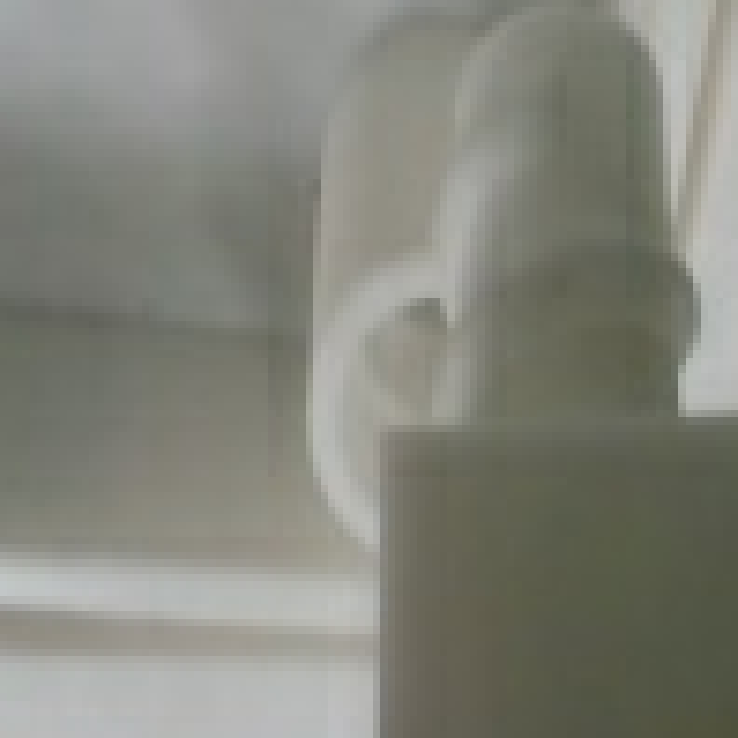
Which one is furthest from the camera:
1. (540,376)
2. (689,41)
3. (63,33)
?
(63,33)

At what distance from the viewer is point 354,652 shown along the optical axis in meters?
0.17

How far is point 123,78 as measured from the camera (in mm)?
160

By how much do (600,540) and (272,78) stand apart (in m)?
0.09

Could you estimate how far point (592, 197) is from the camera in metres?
0.09

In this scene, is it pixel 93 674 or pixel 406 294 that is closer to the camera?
pixel 406 294

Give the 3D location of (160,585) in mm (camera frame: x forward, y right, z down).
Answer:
(162, -28, 16)

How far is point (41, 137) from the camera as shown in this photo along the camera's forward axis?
0.541 ft

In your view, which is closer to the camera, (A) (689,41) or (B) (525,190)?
(B) (525,190)

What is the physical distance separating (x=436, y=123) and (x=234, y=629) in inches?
2.01

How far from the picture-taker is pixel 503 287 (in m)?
0.09

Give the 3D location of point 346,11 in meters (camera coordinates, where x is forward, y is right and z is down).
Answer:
(0.156, -0.003, -0.026)

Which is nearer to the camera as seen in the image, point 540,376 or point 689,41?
point 540,376

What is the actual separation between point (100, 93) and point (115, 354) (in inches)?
0.90

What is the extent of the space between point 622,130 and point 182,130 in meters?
0.08

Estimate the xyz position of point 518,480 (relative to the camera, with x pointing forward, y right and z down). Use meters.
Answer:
(0.083, 0.011, 0.004)

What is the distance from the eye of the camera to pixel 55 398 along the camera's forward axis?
17.1cm

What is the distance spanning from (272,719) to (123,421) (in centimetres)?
3.2

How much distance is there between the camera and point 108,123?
0.536ft

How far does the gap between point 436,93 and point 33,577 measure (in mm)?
64

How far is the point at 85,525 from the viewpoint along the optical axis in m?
0.16

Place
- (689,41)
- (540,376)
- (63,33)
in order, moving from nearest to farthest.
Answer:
(540,376) → (689,41) → (63,33)

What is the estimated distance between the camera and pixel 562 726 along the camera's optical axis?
0.259ft
